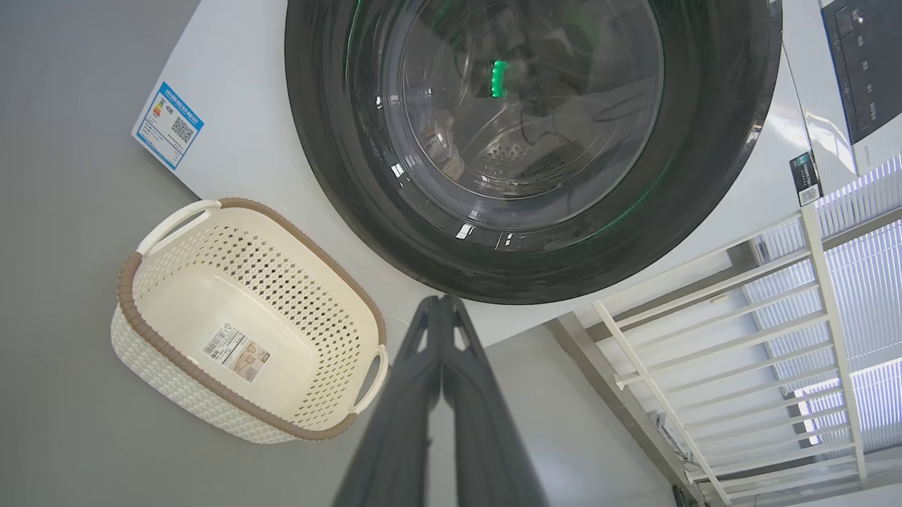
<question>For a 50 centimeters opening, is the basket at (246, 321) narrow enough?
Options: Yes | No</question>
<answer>Yes</answer>
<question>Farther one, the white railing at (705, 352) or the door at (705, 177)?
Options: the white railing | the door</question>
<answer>the white railing</answer>
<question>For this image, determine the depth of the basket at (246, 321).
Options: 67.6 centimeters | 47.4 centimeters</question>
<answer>47.4 centimeters</answer>
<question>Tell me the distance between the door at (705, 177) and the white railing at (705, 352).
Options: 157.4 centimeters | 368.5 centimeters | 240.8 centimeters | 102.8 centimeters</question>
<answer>157.4 centimeters</answer>
